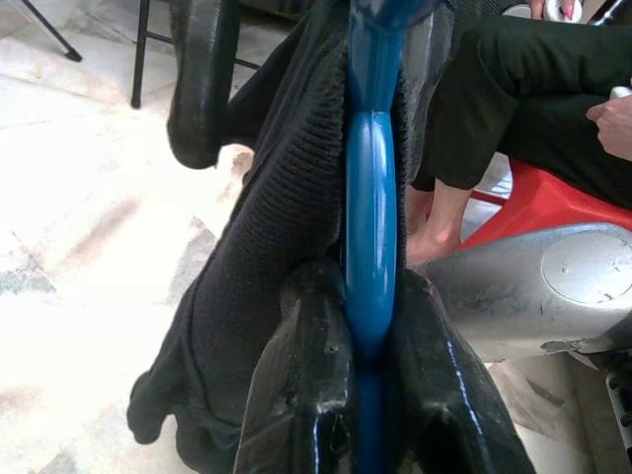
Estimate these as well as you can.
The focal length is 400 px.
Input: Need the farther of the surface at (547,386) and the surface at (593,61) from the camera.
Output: the surface at (547,386)
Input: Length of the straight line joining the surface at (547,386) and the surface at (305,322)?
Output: 116.3 cm
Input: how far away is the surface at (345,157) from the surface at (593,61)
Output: 77.7 cm
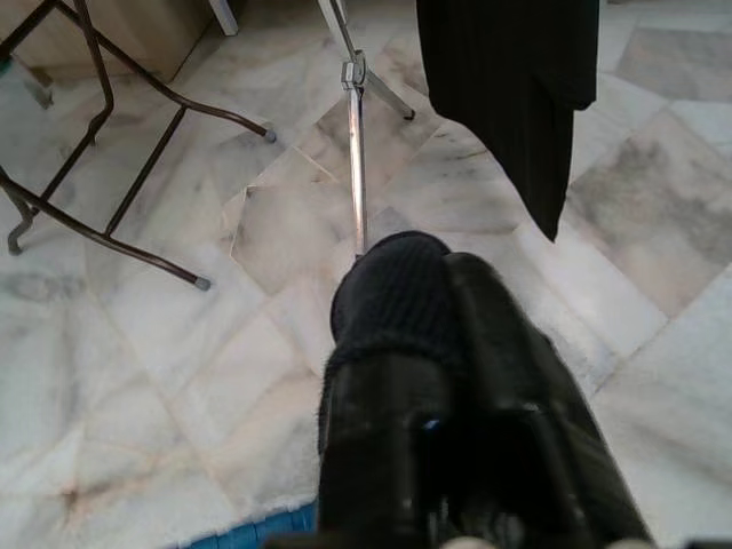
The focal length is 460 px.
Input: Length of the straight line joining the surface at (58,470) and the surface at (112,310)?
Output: 33.6 cm
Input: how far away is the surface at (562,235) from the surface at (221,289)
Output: 71.9 cm
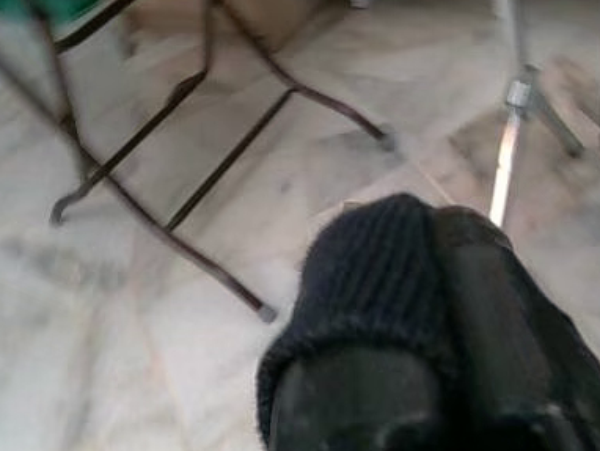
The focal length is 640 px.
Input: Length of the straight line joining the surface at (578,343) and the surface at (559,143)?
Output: 123.0 cm
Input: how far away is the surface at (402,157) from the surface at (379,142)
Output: 7.7 cm
